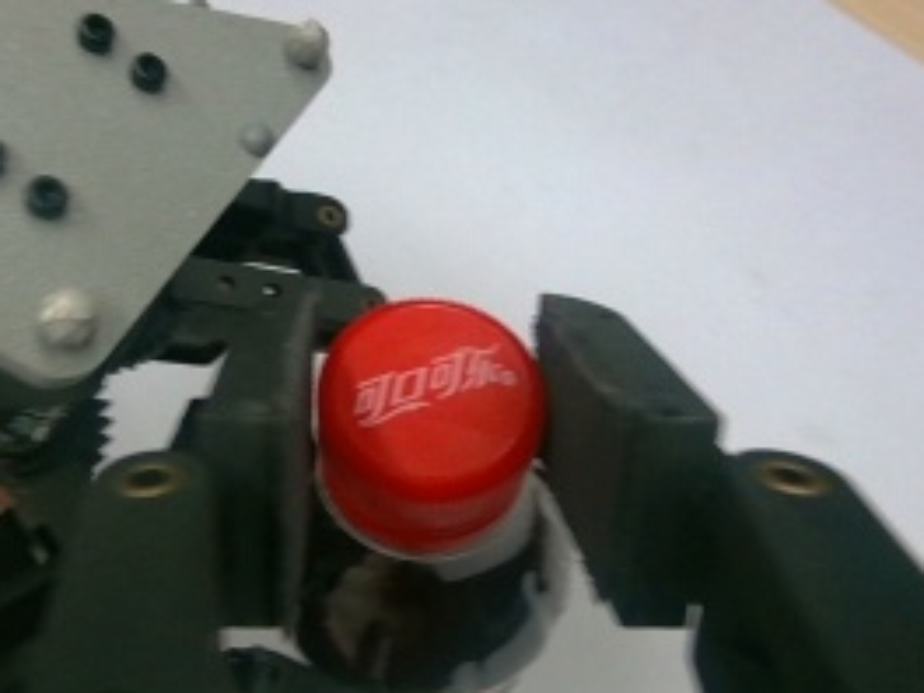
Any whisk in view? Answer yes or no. No
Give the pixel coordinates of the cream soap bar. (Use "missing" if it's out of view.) missing
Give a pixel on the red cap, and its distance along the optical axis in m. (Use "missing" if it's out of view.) (428,400), 0.094 m
